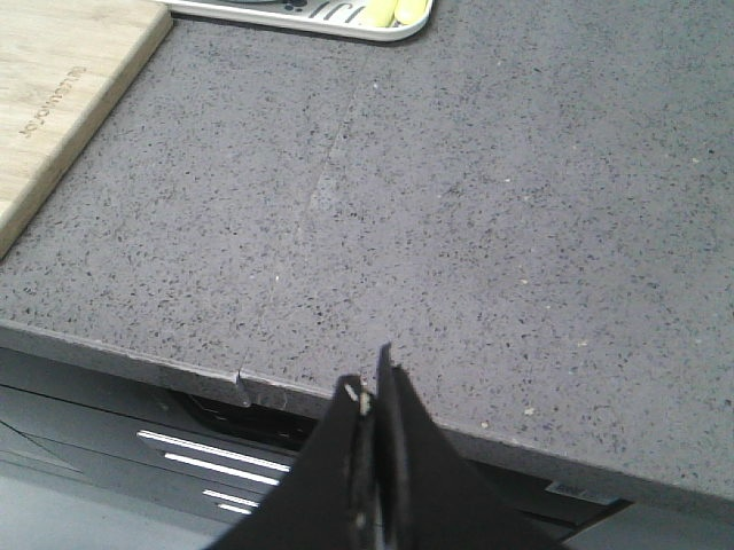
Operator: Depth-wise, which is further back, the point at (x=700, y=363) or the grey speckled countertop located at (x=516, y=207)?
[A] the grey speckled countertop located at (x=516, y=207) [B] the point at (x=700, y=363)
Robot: A
